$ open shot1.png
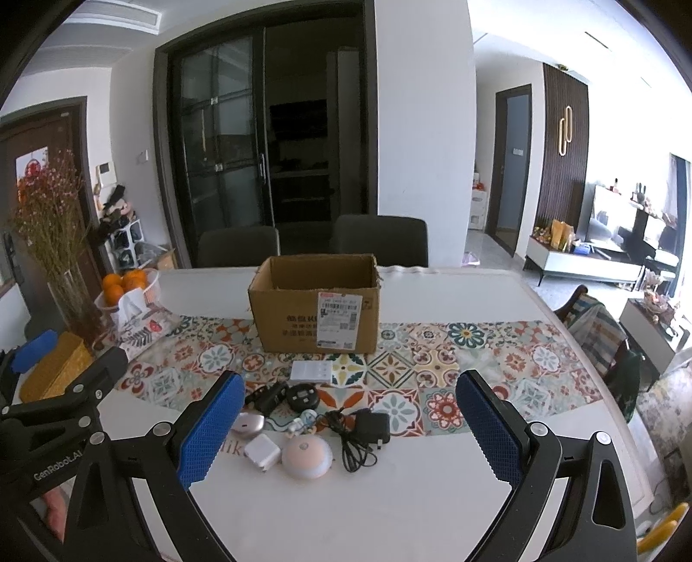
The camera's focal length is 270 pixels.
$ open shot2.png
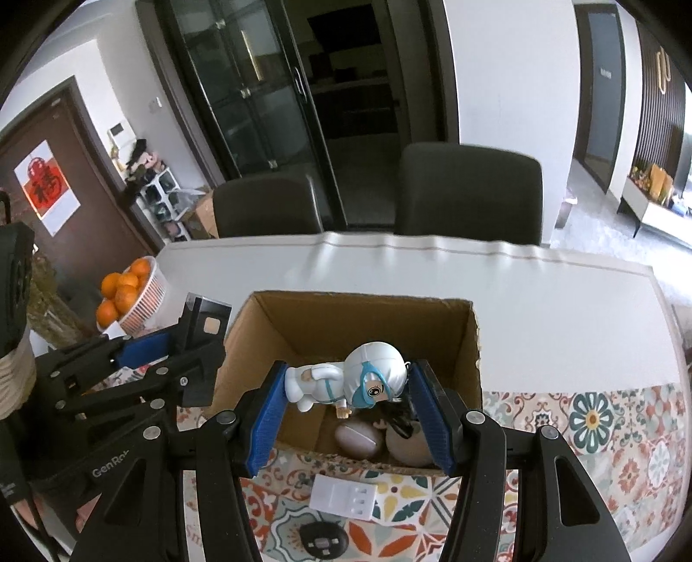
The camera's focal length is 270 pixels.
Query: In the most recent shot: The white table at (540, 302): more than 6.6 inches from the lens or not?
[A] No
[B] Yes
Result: B
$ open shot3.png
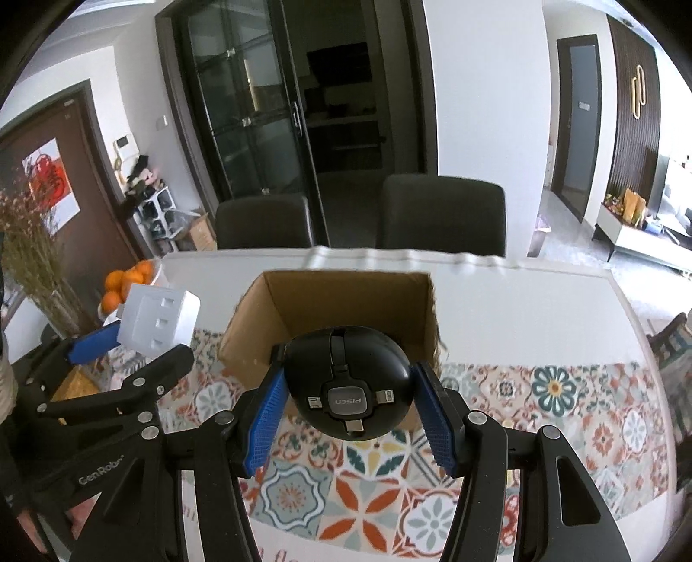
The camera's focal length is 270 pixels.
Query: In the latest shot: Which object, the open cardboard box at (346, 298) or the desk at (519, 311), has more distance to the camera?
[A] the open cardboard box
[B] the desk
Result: B
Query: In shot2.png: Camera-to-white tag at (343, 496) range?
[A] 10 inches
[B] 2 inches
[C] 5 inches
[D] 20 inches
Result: A
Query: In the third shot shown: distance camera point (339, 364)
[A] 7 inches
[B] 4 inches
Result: B
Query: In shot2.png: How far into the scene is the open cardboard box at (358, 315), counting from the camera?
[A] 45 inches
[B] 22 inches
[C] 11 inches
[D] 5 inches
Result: C
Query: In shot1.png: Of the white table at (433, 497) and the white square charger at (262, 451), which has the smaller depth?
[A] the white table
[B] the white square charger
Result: A
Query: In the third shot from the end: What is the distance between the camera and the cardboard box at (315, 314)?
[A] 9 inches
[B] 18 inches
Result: B
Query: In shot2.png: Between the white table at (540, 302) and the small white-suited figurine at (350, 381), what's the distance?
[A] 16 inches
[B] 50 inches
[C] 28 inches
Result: A
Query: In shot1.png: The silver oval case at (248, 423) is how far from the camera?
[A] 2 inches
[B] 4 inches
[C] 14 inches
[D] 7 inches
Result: C
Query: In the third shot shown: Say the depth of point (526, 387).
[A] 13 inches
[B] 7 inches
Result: A
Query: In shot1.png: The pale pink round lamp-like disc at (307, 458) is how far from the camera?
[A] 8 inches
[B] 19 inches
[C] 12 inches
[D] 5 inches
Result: C
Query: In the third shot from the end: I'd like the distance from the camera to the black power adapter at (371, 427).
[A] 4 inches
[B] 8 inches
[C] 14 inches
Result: C
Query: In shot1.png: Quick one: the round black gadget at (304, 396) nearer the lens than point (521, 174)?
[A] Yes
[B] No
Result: A
